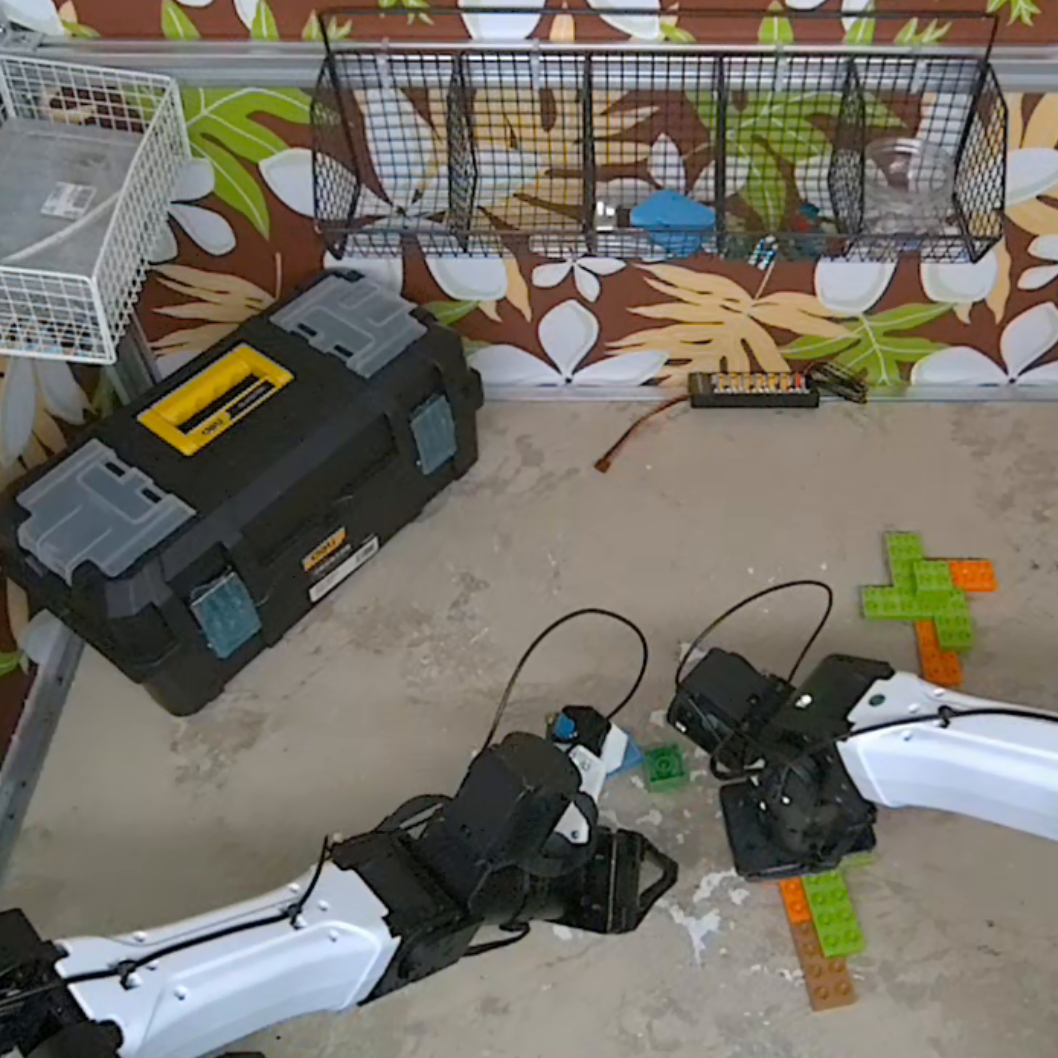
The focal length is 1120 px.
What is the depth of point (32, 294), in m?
0.784
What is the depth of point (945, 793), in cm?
58.3
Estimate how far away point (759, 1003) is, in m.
0.836
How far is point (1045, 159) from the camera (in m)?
1.038
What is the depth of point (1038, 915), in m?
0.886
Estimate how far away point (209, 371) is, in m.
1.003
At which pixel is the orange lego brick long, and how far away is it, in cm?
(933, 662), 101.5 cm
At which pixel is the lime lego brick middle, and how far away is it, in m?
(892, 602), 1.045 m
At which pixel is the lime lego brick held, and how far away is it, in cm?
(921, 589), 103.3 cm
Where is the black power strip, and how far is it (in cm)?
(708, 387), 122.8 cm
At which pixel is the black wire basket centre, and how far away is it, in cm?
(540, 136), 99.4 cm
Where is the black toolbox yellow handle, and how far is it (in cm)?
(201, 516), 90.1 cm
